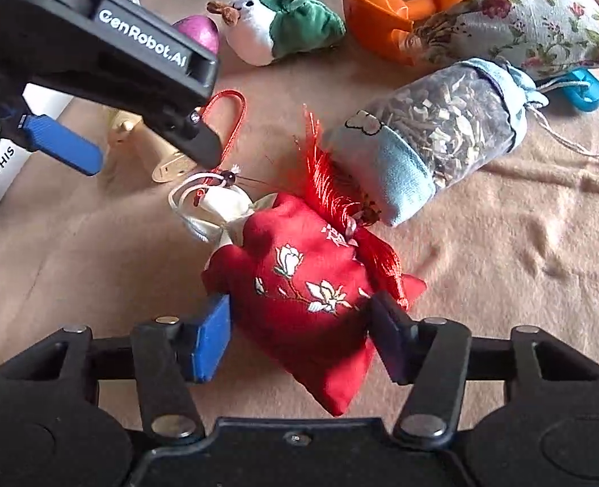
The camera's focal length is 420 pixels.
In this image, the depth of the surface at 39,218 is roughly 24 cm.
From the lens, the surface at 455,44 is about 22 cm away.
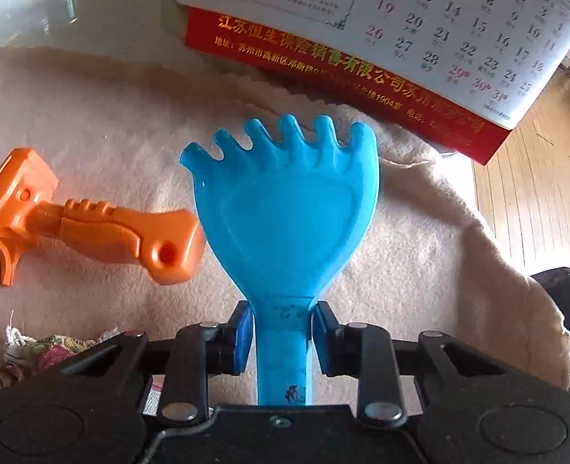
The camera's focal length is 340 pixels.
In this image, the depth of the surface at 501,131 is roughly 20 cm.
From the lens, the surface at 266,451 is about 5 cm away.
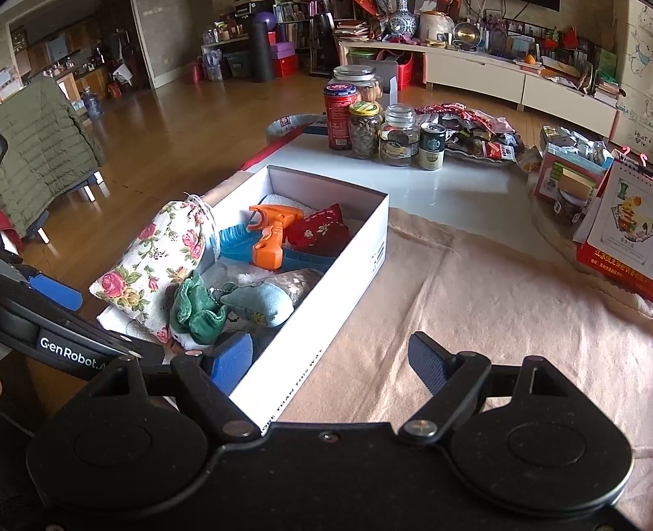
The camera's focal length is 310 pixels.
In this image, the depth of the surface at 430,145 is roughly 54 cm.
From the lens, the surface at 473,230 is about 46 cm away.
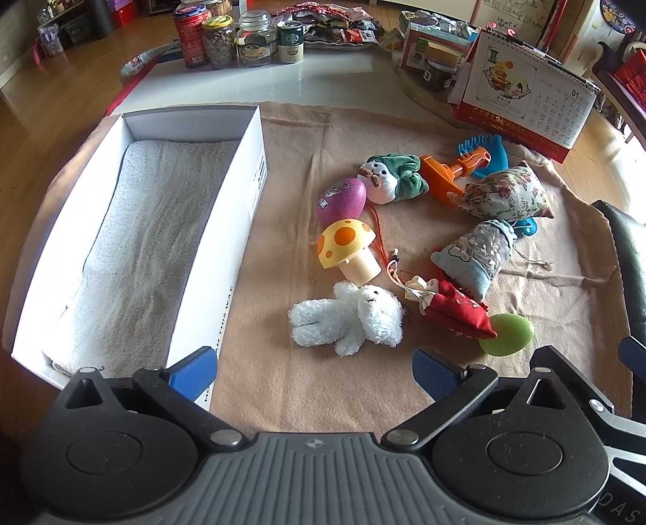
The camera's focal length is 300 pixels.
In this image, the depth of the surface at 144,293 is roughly 30 cm.
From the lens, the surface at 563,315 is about 33 cm away.
